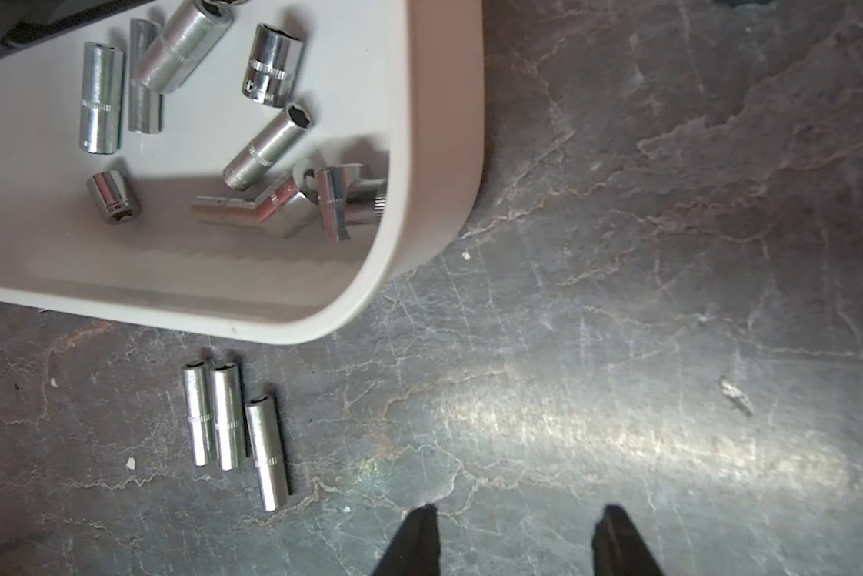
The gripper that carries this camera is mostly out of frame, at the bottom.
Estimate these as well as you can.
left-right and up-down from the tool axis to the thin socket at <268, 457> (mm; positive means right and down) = [-111, 99]
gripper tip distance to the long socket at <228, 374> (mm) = 200
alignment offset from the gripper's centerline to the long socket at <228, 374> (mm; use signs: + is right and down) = [-134, 72]
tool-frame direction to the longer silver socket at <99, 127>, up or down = up
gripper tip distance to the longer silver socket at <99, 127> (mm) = 279
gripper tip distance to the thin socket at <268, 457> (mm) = 185
